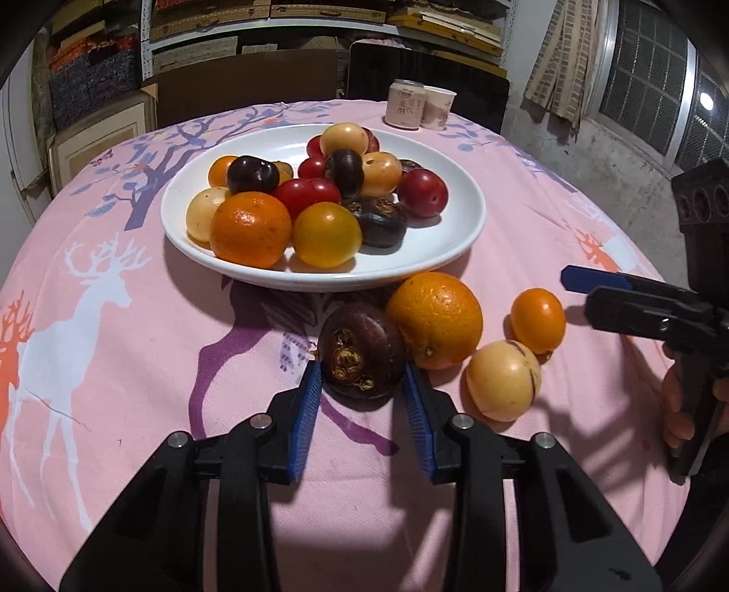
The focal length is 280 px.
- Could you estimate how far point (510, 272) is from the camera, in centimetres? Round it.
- 20 cm
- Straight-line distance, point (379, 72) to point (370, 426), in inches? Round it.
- 133 in
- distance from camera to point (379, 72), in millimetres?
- 2322 mm
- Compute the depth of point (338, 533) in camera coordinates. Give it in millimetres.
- 84 mm
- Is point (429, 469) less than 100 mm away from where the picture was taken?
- yes
